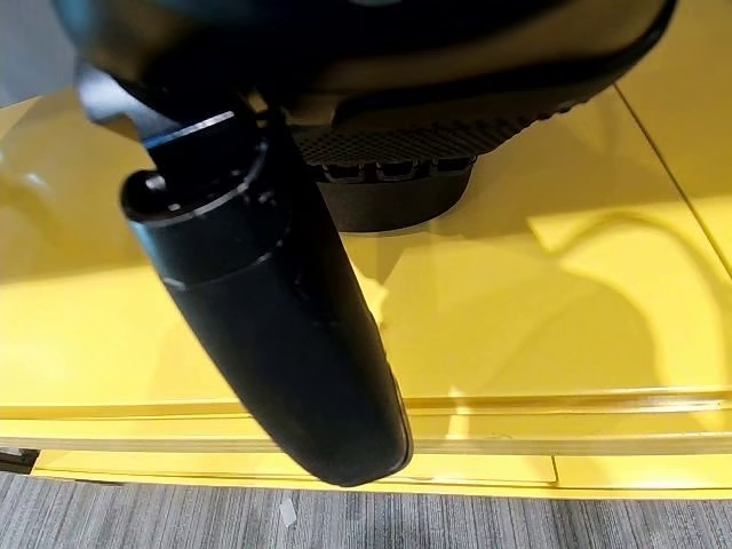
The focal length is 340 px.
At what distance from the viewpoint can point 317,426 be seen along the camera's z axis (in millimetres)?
69

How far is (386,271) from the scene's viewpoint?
16.1cm

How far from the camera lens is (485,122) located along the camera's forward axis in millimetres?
61

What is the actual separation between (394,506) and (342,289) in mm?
754

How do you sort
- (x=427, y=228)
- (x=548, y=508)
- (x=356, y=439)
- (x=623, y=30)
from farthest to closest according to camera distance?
1. (x=548, y=508)
2. (x=427, y=228)
3. (x=356, y=439)
4. (x=623, y=30)

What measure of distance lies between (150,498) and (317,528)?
1.313 ft

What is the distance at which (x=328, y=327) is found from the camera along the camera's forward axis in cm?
6.2

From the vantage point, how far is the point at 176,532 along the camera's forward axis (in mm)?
729

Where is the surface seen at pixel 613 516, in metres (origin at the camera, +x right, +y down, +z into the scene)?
(0.433, 0.401, 0.596)

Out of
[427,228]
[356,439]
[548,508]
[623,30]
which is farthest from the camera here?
[548,508]

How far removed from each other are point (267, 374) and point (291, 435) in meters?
0.017

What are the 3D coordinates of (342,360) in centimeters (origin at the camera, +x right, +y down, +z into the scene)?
(-0.4, 1.4, 6.6)

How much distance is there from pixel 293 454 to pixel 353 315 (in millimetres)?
35

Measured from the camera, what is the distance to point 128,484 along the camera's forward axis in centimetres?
80.6

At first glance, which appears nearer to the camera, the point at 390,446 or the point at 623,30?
the point at 623,30

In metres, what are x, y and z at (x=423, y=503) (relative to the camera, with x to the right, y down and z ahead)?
(0.114, 0.423, 0.671)

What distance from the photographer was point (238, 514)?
2.387 feet

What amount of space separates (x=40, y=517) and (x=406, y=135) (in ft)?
4.019

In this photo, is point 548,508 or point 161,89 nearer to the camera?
point 161,89

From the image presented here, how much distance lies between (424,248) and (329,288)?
0.108m

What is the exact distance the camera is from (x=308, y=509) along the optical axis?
71.0cm

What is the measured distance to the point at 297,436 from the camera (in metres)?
0.071
